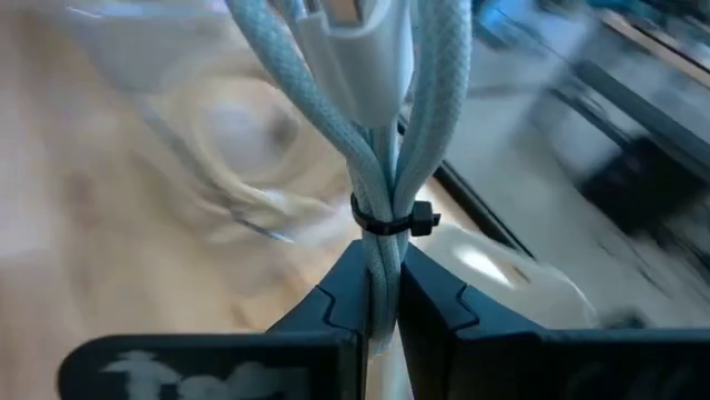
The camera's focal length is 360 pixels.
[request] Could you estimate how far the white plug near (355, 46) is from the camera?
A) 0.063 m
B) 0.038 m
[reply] A
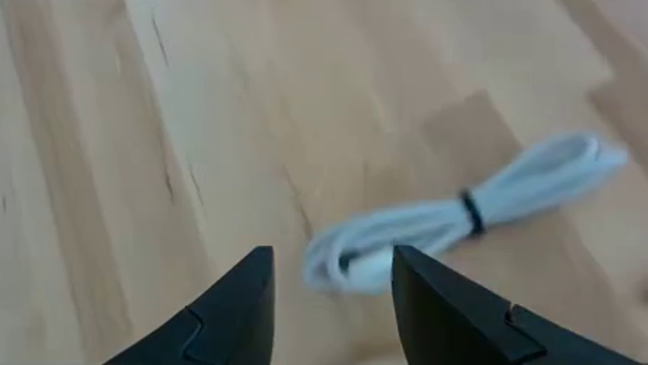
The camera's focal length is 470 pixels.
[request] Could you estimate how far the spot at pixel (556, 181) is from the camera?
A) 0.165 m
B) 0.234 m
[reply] A
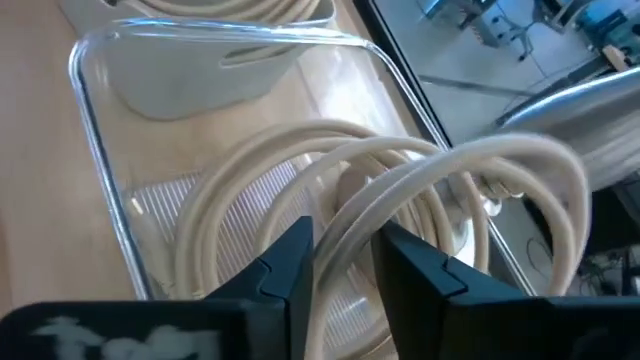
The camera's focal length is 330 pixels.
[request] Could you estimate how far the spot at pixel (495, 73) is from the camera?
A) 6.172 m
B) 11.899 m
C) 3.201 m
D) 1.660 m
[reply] C
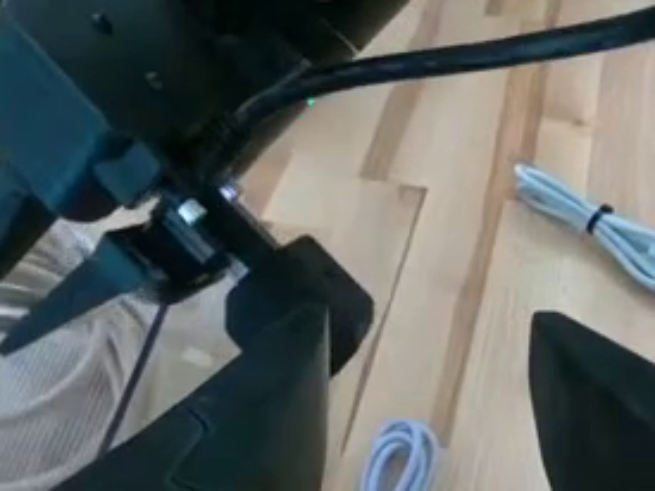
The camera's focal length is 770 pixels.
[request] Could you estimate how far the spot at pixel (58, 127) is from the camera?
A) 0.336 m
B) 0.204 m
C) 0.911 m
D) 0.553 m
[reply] B
